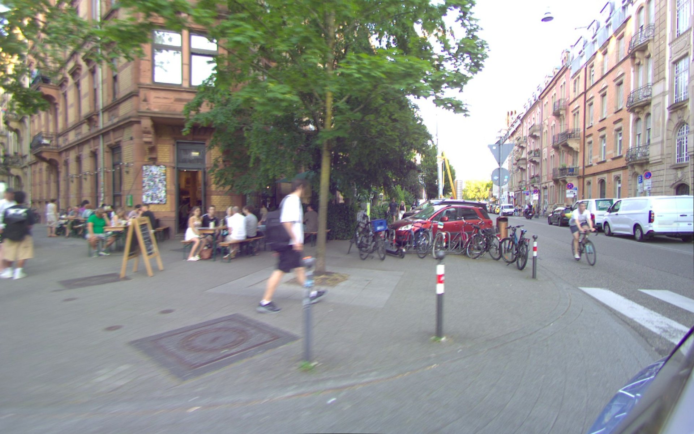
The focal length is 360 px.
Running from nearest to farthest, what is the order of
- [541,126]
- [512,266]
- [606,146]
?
[512,266], [606,146], [541,126]

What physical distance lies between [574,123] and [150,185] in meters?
38.9

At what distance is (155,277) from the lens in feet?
22.1

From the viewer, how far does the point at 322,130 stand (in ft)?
20.7

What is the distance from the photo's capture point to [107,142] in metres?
15.4

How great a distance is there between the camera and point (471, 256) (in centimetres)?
1063

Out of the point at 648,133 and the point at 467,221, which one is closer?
the point at 467,221

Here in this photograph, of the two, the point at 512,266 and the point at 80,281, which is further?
the point at 512,266

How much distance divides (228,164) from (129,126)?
4.70 metres

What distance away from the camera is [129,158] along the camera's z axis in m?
13.8

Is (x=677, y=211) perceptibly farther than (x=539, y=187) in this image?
No

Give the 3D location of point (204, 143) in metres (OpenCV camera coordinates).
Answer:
(-5.42, -2.64, 14.10)

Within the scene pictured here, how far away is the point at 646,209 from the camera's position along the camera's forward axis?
15.6 metres

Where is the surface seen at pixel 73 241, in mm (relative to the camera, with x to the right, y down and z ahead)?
(-9789, 997, 13071)

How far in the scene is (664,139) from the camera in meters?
20.7

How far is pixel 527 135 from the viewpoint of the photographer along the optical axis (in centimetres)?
5862

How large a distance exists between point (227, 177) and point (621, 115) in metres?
29.2

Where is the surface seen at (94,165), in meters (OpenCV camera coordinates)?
(-11.95, -2.18, 17.29)

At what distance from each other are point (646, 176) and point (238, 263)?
22.2m

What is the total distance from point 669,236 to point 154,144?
22.8m

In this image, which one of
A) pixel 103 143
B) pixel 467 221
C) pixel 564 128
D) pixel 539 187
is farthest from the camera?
pixel 539 187

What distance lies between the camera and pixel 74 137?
18.9 meters

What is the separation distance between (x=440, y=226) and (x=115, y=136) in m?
13.4
